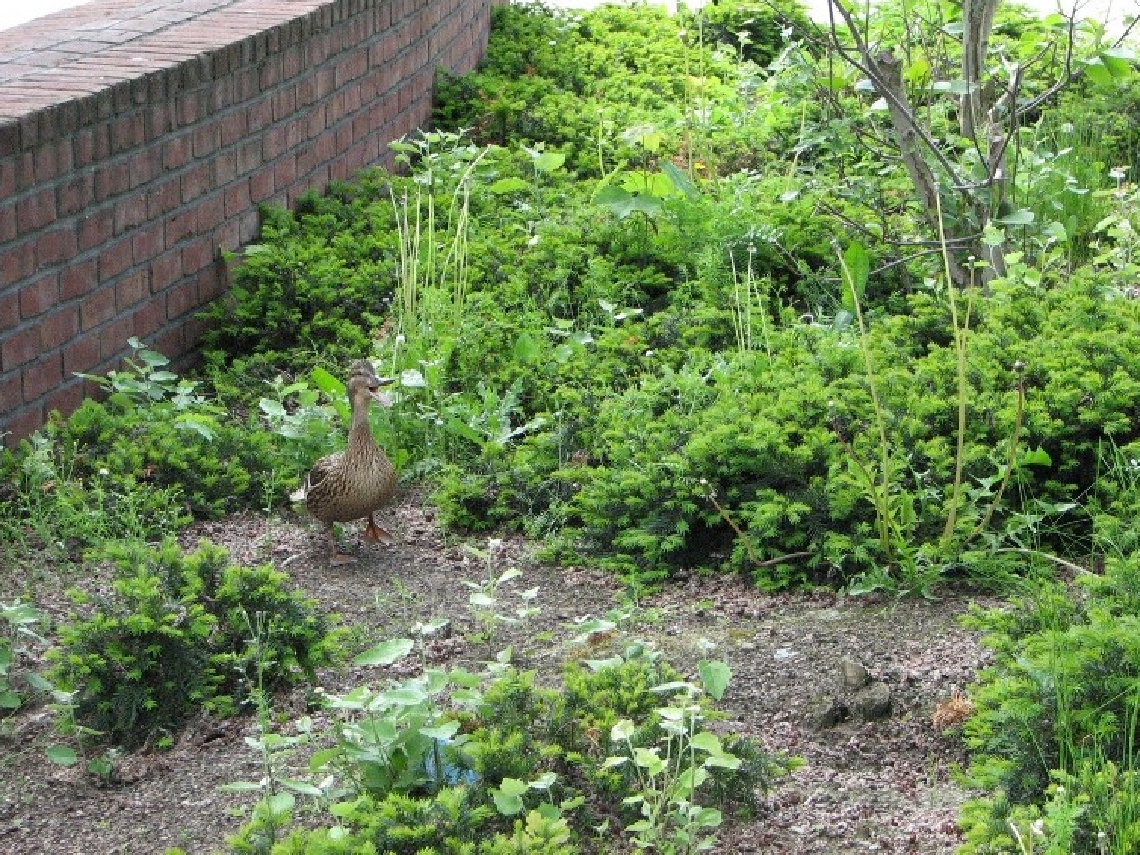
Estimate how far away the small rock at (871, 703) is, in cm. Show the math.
Endpoints: (850, 702), (891, 702)
Real size ≈ 8.4 cm
Apparent size = 891 - 850 = 41 px
Focal length ≈ 3200 px
Depth = focal length × real size / apparent size = 3200 × 8.4 / 41 = 655.6 cm
